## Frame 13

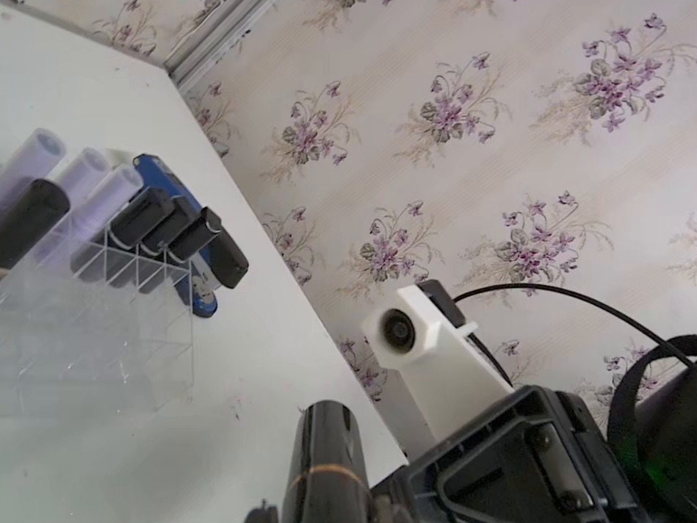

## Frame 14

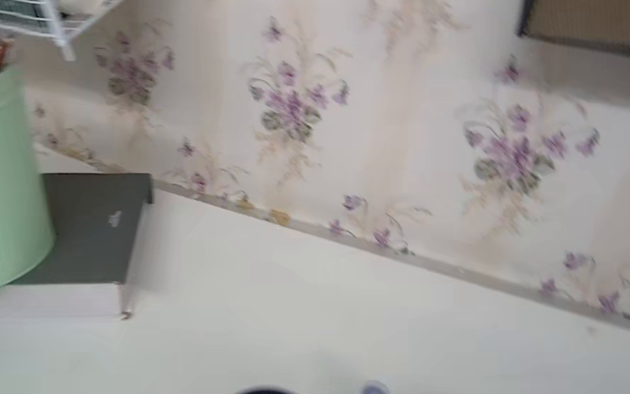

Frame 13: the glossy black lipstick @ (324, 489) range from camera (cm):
9.8
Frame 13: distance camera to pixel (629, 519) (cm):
18.5
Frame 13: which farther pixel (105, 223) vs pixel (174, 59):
pixel (174, 59)
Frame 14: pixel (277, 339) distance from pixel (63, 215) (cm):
23.7
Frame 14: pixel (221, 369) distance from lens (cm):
38.3
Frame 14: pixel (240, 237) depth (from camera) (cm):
52.0
